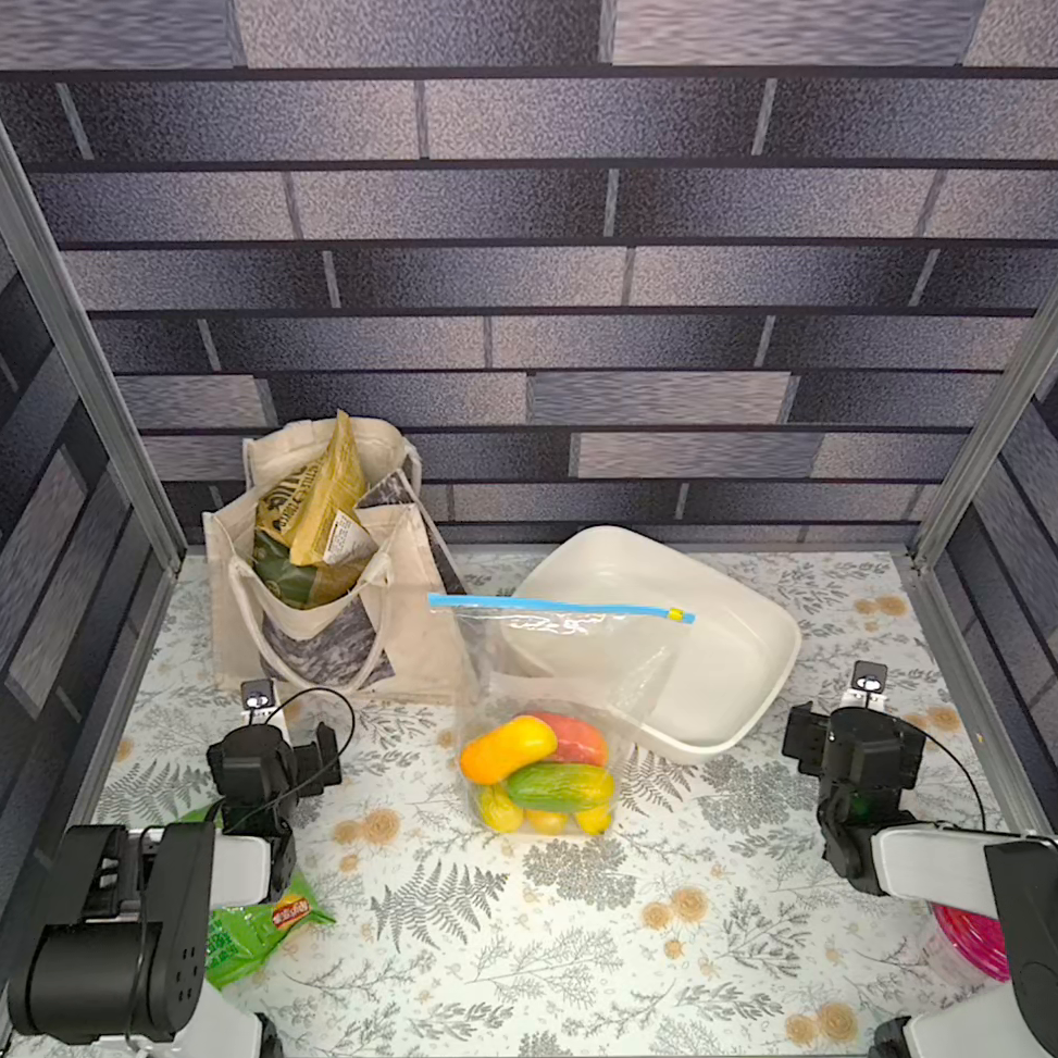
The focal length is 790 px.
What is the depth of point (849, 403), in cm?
108.7
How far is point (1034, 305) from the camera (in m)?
0.970
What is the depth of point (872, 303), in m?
0.972
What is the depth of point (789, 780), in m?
0.987
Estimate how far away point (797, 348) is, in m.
1.023
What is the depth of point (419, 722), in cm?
103.9
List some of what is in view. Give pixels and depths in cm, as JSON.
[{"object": "green mango at right", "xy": [562, 787], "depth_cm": 87.3}, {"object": "red mango", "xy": [576, 739], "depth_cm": 90.3}, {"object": "green mango near tote", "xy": [501, 809], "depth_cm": 90.8}, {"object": "orange mango at back", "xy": [524, 739], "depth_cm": 87.3}, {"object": "clear zip-top bag", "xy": [539, 701], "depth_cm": 106.7}, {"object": "yellow snack packet in tote", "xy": [315, 507], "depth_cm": 92.5}]
